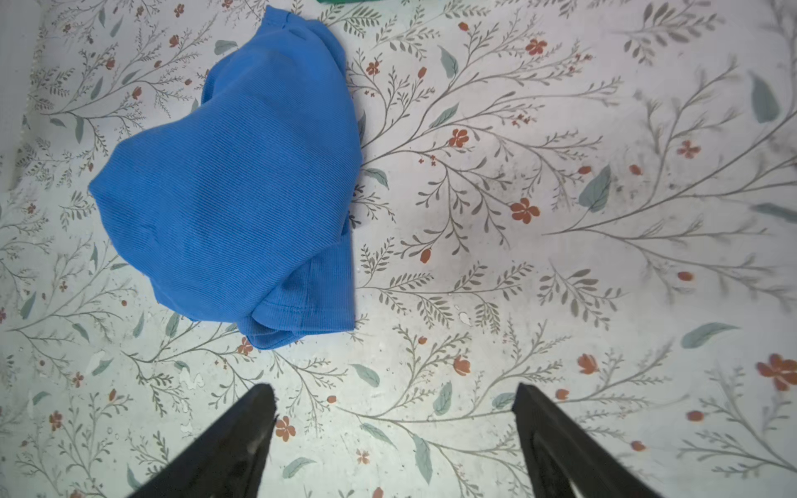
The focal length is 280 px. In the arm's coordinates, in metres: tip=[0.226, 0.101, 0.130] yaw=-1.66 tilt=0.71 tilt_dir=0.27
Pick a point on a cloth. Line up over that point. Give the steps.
Cloth: pixel (247, 258)
Where the gripper would land: (439, 344)
Error right in the picture ~ -0.121 m
Error up in the picture ~ 0.056 m
Picture right, in the arm's axes = (cos(yaw), sin(yaw)) = (cos(-1.66), sin(-1.66)) = (-0.089, -0.996)
Picture up, in the arm's axes = (-sin(yaw), cos(yaw)) = (0.996, -0.089)
Move = error right * picture right + error up * picture up = -0.121 * (-0.089, -0.996) + 0.056 * (0.996, -0.089) = (0.067, 0.116) m
Goal = tip + move = (0.226, 0.101) + (0.067, 0.116) = (0.293, 0.217) m
Length of the move = sqrt(0.067**2 + 0.116**2) = 0.134 m
Lined up before moving (within 0.02 m)? 0.134 >= 0.02, so no
